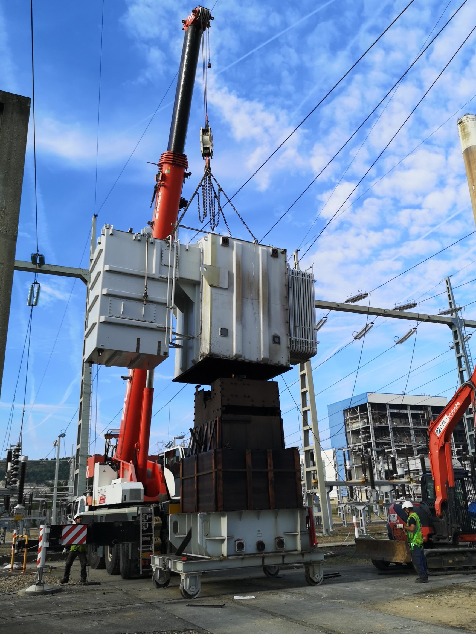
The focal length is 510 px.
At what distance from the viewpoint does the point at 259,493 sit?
379 inches

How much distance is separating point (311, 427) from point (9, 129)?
1535 centimetres

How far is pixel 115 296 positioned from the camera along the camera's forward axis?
967 cm

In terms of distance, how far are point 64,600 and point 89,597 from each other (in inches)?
17.0

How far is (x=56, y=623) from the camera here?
729 centimetres

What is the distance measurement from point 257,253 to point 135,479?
6.60m

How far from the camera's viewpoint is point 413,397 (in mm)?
76733

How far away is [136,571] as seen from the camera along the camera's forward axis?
1212cm

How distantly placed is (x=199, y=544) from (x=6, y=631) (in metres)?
3.51

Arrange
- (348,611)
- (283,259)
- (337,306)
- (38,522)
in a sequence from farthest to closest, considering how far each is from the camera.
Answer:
(38,522), (337,306), (283,259), (348,611)

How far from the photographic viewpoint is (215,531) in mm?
9321

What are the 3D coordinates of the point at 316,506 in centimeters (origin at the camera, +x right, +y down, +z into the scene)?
(356, 858, 2320)

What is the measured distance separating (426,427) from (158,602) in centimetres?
7516

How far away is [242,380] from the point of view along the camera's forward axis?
10.3m

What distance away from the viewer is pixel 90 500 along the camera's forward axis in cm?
1421

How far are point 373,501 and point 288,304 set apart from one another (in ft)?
54.9

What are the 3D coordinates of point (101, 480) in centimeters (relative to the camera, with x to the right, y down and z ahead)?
(-373, 446, 1398)

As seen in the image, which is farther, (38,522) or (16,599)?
(38,522)

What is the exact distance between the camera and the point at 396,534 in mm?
11861

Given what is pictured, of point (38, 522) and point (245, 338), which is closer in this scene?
point (245, 338)

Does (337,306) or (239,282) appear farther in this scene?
(337,306)

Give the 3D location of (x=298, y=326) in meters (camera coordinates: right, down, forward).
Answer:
(1.33, 0.21, 11.33)

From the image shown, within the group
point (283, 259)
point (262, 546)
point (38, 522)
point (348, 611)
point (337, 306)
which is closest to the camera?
point (348, 611)
